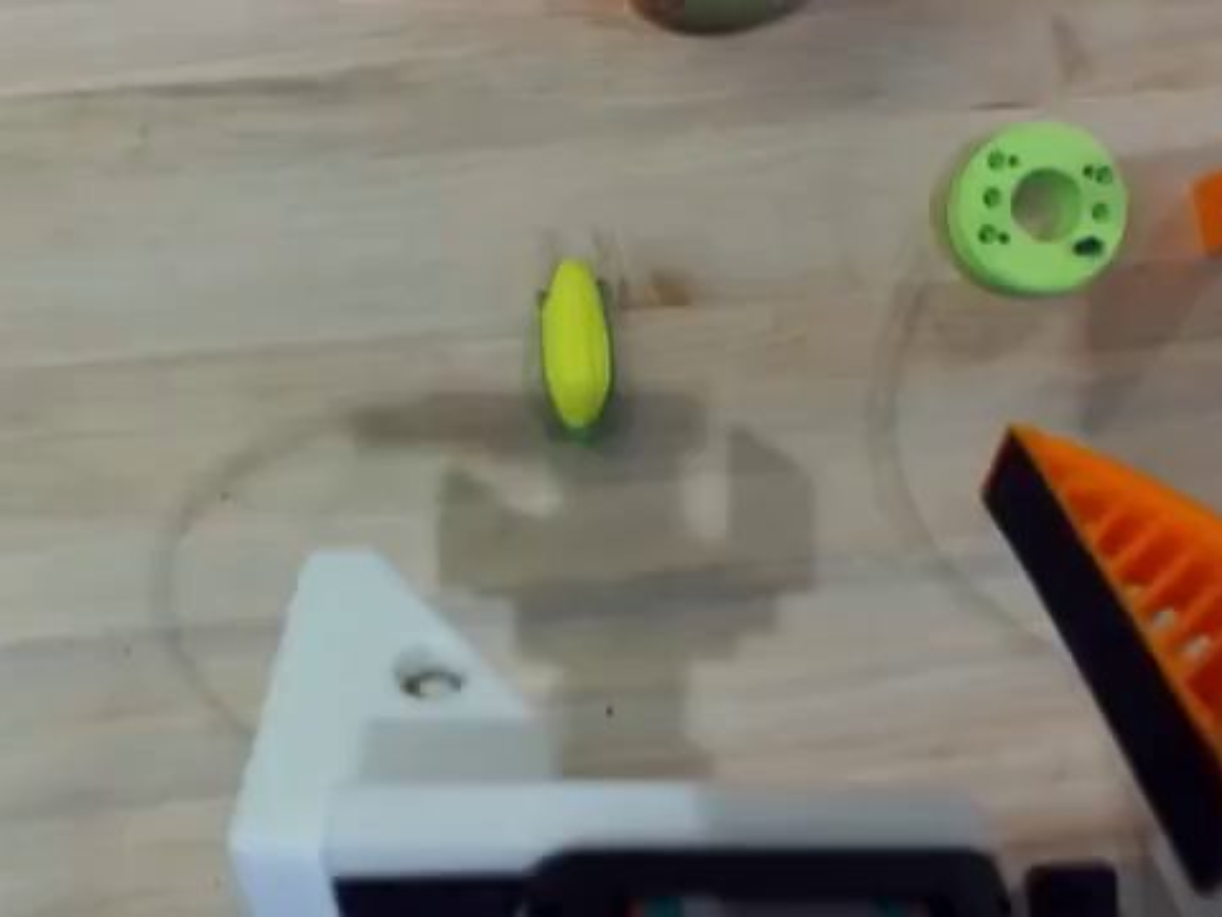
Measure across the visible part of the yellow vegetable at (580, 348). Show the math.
True size ≈ 3.7 cm
Edges: (540, 348), (614, 348)
Size in the image = 614 - 540 = 74 px
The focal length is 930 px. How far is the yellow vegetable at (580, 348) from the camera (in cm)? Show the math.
Depth = focal length × true size / size in the image = 930 × 3.7 / 74 = 46.5 cm
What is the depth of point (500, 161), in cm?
50.5
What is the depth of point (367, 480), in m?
0.481
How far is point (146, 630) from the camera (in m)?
0.467
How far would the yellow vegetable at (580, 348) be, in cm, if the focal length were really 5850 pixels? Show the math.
Depth = focal length × true size / size in the image = 5850 × 3.7 / 74 = 292.5 cm
